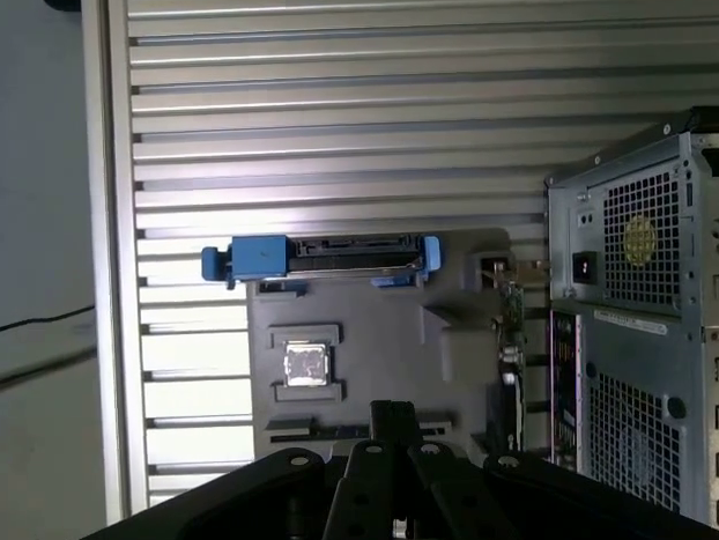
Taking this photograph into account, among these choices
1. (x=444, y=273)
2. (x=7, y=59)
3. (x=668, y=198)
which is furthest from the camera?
(x=7, y=59)

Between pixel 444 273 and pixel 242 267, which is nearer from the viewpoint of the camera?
pixel 242 267

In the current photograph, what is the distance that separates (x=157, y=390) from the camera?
1.242ft

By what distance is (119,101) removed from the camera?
37.8 cm

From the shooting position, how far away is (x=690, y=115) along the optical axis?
20.9 cm

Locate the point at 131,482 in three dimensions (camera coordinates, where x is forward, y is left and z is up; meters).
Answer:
(0.380, 0.192, -0.179)

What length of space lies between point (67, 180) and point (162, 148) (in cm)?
101.7

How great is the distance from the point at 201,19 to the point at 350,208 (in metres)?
0.201

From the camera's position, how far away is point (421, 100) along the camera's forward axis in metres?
0.378

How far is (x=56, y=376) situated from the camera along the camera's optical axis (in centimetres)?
119.0

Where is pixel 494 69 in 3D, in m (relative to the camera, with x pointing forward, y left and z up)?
(0.378, -0.112, 0.166)

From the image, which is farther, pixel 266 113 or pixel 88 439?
pixel 88 439

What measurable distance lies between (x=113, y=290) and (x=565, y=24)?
0.437m

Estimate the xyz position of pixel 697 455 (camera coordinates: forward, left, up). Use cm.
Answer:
(21.1, -15.9, -8.7)

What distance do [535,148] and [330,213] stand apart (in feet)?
0.587

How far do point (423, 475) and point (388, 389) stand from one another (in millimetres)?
277

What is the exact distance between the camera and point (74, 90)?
1186mm

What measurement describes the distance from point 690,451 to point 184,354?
34.6 cm

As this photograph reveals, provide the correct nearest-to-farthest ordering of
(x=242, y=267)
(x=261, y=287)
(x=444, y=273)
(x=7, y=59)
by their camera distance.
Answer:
(x=242, y=267) → (x=261, y=287) → (x=444, y=273) → (x=7, y=59)

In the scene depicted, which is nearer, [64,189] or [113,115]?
[113,115]

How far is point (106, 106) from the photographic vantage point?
38.1 cm

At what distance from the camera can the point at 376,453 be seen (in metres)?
0.111

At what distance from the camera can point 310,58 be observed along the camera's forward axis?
379 mm
